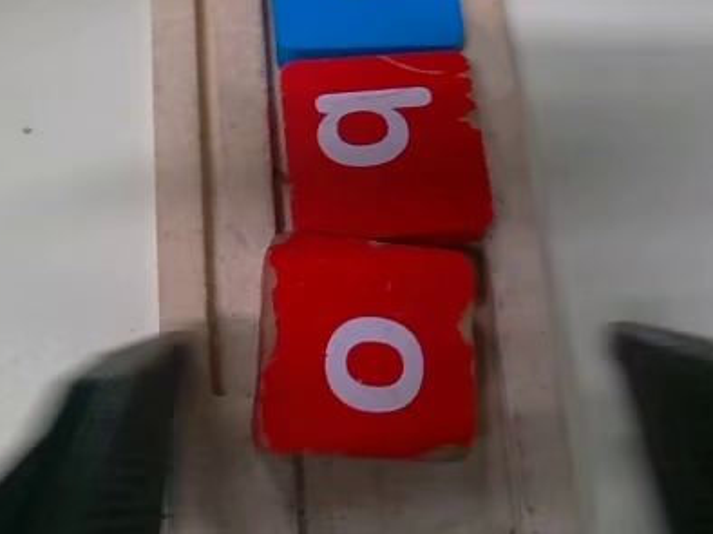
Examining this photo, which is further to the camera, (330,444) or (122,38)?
(122,38)

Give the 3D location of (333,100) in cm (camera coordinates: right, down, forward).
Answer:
(-0.4, -2.7, 11.9)

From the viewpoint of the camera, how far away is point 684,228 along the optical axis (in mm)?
135

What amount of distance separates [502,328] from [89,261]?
73mm

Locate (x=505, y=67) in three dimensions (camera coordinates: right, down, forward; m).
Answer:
(0.028, -0.037, 0.137)

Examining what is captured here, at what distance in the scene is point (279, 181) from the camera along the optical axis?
0.408ft

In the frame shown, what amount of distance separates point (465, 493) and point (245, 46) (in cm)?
8.7

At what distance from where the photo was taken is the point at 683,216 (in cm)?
13.6

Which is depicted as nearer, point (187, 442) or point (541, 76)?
point (187, 442)

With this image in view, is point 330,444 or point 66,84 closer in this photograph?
point 330,444

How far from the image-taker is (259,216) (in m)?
0.121

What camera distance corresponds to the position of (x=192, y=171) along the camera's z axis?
124 millimetres

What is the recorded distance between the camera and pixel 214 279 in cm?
11.8

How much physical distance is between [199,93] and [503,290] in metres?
0.065

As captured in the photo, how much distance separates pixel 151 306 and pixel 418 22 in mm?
68

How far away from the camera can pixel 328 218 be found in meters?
0.112

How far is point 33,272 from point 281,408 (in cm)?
5.7

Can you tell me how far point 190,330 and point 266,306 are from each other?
0.048 ft

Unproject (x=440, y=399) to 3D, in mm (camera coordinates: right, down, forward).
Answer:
(12, 19, 101)

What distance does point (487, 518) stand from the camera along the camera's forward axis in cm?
11.1

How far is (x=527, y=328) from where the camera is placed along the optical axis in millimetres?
120
